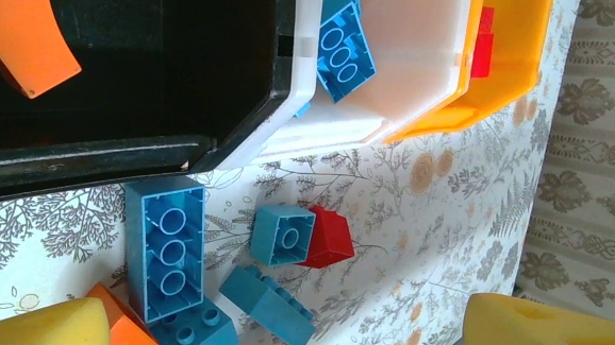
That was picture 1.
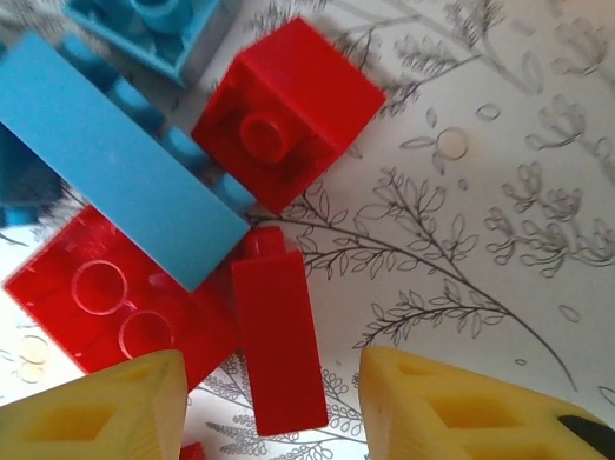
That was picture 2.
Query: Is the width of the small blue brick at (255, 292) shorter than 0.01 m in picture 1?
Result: No
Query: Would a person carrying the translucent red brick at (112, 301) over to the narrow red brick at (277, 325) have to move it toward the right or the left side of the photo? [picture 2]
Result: right
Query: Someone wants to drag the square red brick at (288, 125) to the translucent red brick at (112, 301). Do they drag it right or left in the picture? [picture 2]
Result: left
